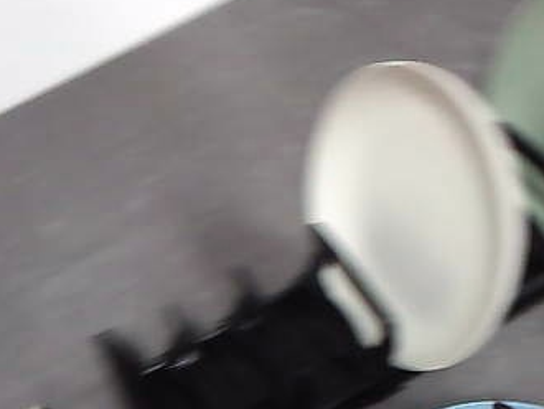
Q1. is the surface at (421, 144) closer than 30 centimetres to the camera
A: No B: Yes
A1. A: No

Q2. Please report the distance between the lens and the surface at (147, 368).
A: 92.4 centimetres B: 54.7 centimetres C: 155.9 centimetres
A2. B: 54.7 centimetres

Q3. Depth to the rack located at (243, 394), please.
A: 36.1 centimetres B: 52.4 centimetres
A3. B: 52.4 centimetres

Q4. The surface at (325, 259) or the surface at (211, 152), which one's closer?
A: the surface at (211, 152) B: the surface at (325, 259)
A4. B: the surface at (325, 259)

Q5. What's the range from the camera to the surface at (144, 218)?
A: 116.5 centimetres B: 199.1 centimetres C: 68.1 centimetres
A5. C: 68.1 centimetres

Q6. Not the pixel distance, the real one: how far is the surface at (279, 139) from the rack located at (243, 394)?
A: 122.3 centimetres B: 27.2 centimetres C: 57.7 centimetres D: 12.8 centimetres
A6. B: 27.2 centimetres

